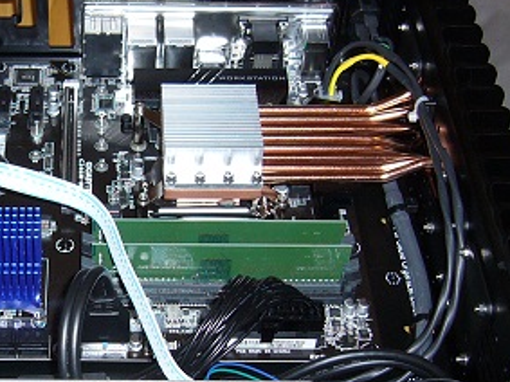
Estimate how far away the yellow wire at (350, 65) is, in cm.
69.9
